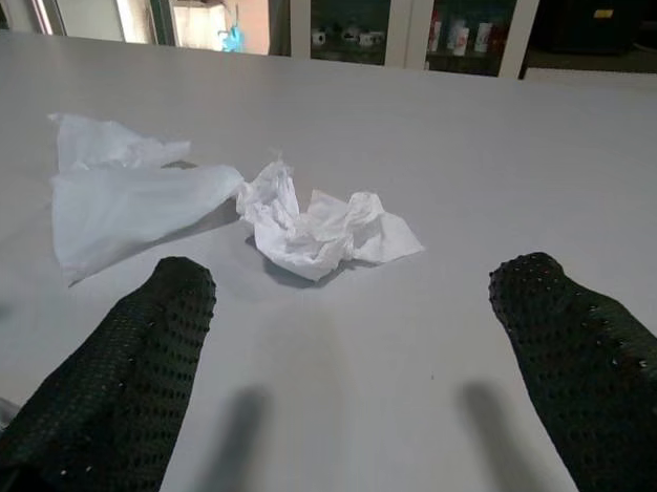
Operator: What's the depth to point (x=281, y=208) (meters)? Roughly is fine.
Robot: 0.20 m
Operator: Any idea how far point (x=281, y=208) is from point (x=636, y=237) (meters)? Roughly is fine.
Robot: 0.19 m
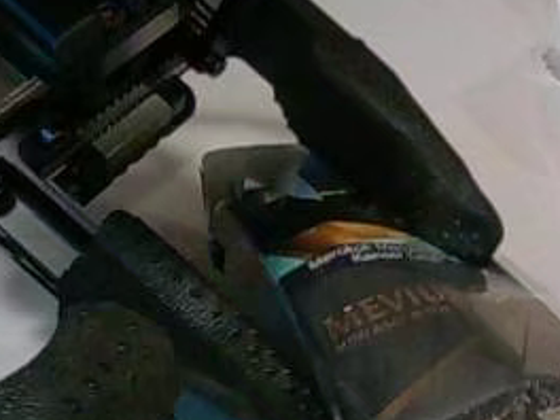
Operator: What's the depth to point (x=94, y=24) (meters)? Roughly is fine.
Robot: 0.14 m
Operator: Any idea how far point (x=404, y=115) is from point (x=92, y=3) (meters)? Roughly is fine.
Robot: 0.06 m
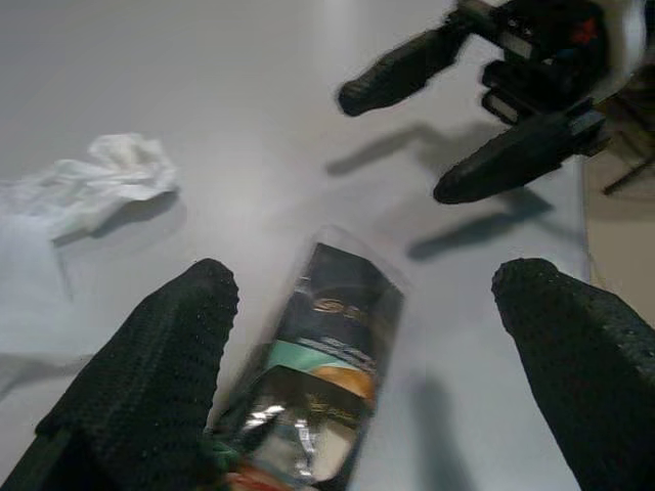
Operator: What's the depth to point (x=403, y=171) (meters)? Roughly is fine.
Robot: 0.24 m
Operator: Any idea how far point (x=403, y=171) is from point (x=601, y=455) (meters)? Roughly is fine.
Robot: 0.19 m
